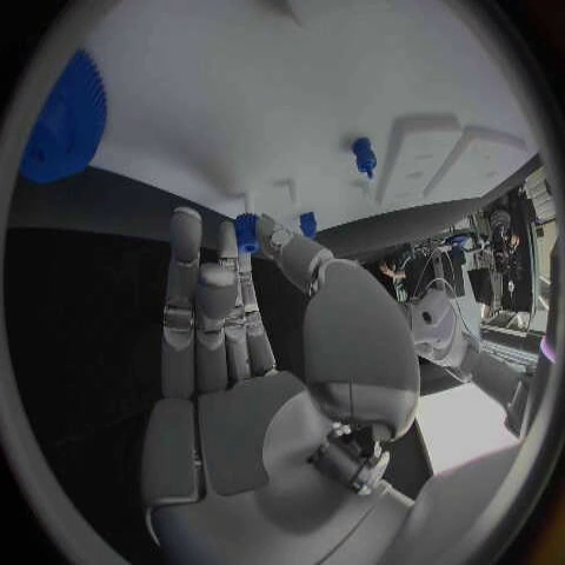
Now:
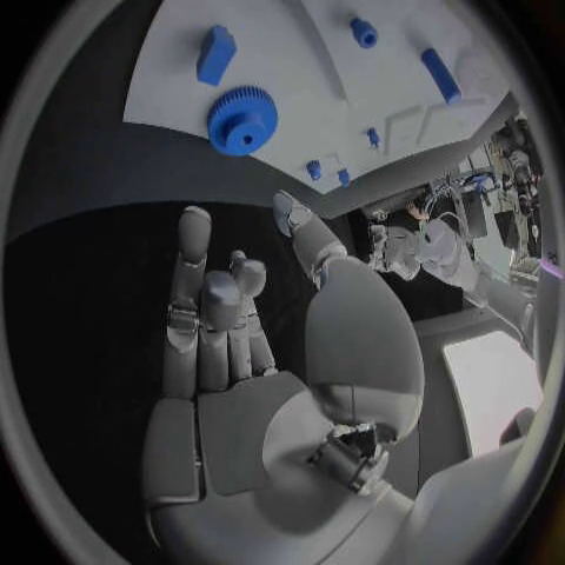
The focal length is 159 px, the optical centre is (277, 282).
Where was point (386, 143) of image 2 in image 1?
[384, 177]
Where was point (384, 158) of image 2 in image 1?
[372, 206]
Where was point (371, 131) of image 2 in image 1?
[362, 143]
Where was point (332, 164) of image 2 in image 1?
[288, 200]
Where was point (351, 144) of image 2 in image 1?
[321, 166]
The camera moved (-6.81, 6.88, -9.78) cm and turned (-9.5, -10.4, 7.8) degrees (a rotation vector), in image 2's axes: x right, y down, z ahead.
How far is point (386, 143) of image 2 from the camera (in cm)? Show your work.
Match in image 1: (384, 177)
Lens distortion: too large to triangulate
Depth ≈ 18.0 cm
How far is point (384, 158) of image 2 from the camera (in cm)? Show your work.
Match in image 1: (372, 206)
Lens distortion: too large to triangulate
Depth ≈ 23.6 cm
